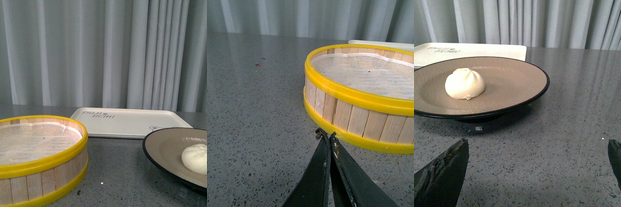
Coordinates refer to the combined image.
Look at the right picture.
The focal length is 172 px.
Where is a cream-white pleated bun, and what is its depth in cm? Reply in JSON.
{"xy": [464, 83], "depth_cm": 24.0}
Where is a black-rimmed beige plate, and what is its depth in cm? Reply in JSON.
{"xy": [511, 82], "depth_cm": 30.6}
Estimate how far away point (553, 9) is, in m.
0.628
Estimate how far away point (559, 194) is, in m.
0.154
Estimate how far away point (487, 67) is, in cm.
34.3
